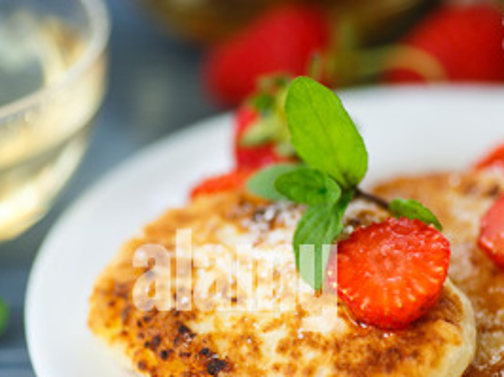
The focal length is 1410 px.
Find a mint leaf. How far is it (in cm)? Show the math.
Location: (324, 133)
Edge pixels: (294, 80), (357, 184)
Size in pixels = sqrt((357 - 294)^2 + (184 - 80)^2) = 122 px
Actual size: about 2.7 cm
Depth = focal length * actual size / size in pixels = 1410 * 2.7 / 122 = 31.2 cm
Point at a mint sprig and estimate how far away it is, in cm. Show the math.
Location: (323, 175)
Edge pixels: (309, 78), (321, 288)
Size in pixels = sqrt((321 - 309)^2 + (288 - 78)^2) = 210 px
Actual size: about 4.7 cm
Depth = focal length * actual size / size in pixels = 1410 * 4.7 / 210 = 31.6 cm
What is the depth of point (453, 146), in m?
0.418
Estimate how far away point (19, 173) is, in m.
0.394
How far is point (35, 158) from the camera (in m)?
0.394
